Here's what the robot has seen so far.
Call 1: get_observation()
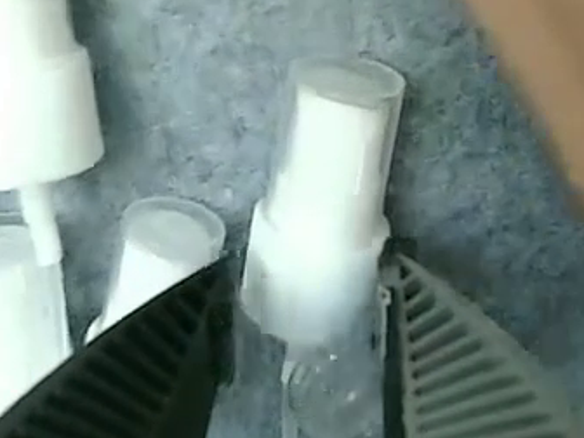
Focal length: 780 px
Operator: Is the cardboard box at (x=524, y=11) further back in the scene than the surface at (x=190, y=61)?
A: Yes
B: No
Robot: B
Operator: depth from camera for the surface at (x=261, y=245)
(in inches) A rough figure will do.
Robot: 5 in
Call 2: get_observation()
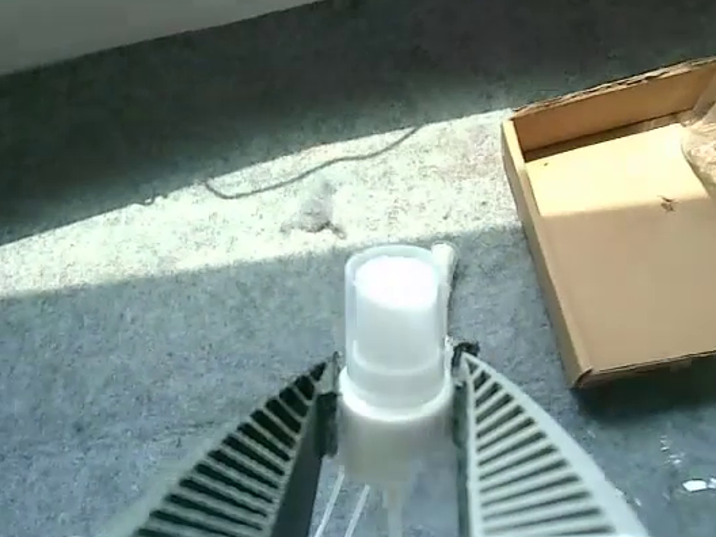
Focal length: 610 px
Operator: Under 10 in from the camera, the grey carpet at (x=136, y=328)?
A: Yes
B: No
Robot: B
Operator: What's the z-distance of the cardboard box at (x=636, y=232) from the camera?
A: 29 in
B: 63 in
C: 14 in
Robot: C
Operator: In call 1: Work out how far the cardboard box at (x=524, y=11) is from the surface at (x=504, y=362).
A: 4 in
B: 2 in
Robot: B
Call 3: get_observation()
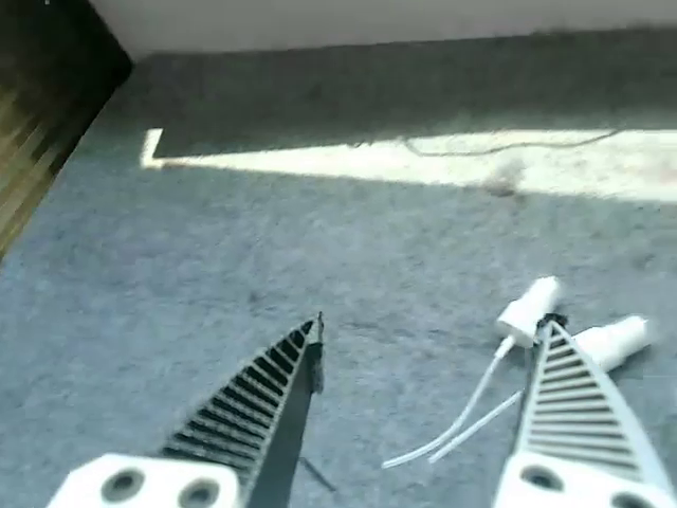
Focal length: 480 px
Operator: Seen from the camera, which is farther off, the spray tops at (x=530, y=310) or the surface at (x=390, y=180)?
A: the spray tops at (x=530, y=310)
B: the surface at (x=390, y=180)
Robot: B
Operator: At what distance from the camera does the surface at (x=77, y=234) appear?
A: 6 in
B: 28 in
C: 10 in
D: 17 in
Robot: D
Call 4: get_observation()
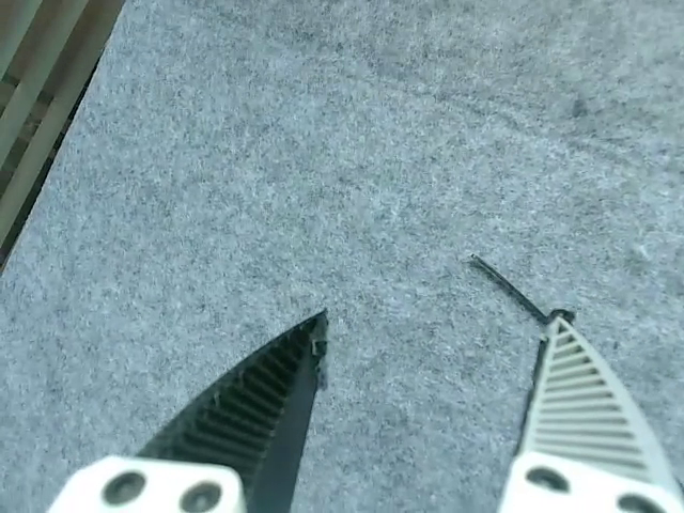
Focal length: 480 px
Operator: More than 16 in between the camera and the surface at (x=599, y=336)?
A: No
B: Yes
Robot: A
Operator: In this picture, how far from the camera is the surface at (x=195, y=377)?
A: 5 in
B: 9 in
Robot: B
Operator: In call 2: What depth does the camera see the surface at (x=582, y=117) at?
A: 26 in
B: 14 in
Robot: B
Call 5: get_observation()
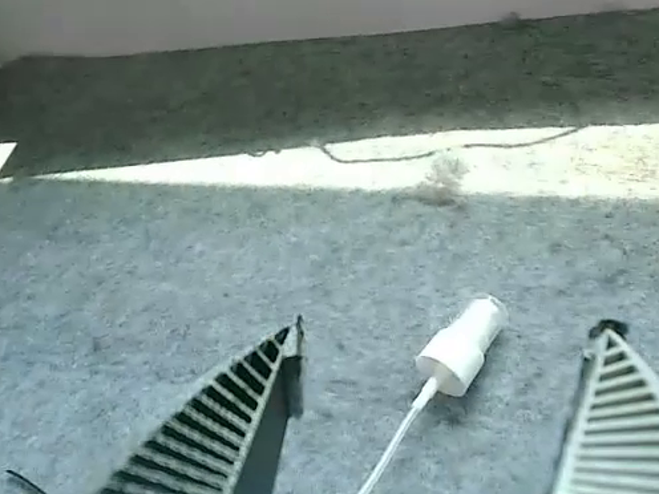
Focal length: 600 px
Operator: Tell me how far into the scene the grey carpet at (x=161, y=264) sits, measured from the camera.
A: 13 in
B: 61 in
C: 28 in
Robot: A
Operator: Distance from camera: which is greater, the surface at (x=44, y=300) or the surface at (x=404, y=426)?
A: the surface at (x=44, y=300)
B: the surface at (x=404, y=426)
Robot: A
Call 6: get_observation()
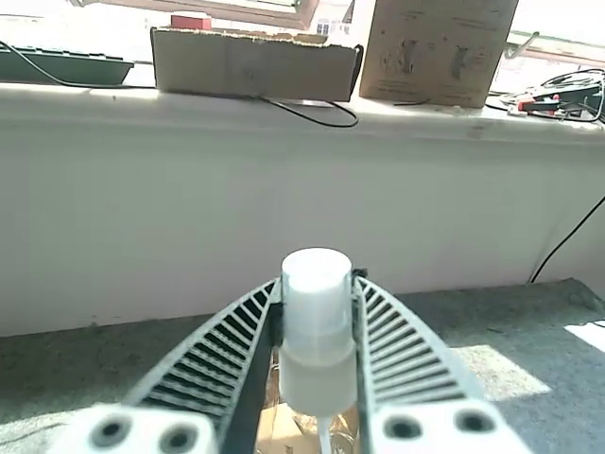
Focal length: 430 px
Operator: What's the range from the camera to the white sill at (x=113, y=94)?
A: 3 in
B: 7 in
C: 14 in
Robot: C
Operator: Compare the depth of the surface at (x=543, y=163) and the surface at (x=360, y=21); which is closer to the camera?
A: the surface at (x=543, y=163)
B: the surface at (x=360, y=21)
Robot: B
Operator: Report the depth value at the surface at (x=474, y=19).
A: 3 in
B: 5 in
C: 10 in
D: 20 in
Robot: D
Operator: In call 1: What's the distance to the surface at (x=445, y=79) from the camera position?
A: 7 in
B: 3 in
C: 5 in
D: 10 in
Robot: C
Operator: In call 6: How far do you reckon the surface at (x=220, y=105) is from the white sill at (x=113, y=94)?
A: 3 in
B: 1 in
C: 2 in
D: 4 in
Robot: D
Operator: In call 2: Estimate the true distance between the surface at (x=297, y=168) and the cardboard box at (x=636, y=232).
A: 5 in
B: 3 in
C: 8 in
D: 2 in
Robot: C
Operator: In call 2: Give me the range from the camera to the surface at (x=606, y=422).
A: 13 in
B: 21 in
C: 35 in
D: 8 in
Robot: A
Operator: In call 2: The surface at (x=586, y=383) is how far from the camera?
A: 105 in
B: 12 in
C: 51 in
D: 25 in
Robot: B
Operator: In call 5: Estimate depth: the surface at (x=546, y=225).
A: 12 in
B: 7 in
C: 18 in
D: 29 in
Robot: A
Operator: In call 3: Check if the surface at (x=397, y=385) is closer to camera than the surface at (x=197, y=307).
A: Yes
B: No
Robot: A
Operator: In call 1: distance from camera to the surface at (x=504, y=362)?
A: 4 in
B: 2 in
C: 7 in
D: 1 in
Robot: A
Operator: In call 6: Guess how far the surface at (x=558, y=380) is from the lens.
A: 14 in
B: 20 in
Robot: B
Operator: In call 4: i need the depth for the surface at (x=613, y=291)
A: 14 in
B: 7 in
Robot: B
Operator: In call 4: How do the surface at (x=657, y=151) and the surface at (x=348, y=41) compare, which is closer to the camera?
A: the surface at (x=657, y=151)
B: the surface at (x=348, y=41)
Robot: A
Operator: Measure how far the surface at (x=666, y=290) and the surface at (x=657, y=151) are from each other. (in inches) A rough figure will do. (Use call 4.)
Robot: 2 in
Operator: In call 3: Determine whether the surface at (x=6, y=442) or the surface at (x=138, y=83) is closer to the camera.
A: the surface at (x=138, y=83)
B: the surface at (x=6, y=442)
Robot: B
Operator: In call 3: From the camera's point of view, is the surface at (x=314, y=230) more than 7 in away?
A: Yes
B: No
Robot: A
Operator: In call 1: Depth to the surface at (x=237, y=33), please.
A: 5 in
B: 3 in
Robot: A
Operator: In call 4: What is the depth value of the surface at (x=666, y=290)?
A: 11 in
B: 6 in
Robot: B
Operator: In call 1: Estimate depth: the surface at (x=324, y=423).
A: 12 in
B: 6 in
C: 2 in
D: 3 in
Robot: B
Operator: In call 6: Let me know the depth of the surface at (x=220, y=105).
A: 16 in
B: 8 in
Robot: A
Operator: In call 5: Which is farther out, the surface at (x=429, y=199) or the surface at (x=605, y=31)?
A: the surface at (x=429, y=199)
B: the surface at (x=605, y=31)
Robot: B
